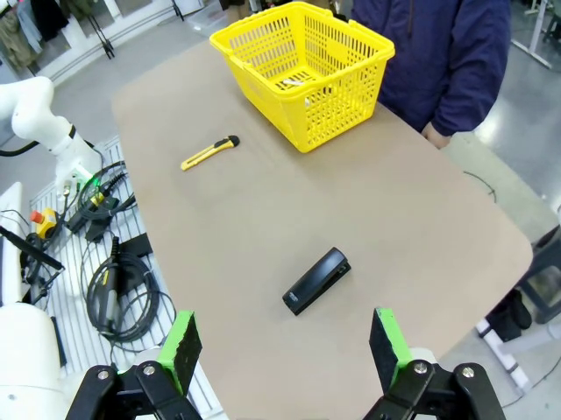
Operator: depth from camera for the surface at x=91, y=94
Robot: 2.85 m
Operator: farther from camera: the surface at x=455, y=356 or the surface at x=536, y=143?
Robot: the surface at x=536, y=143
Operator: Would you say the surface at x=363, y=215 is behind the surface at x=108, y=45, depth-wise, from the camera's view? Reply YES or NO.
Robot: NO
Operator: Which sits further from the lens, the surface at x=516, y=90 or the surface at x=314, y=311?
Robot: the surface at x=516, y=90
Operator: Please determine how far apart the surface at x=516, y=90 and the surface at x=455, y=356 are.
Robot: 2.07 m
Operator: How far are the surface at x=91, y=94 and the surface at x=536, y=143 from each other?
Robot: 4.07 m
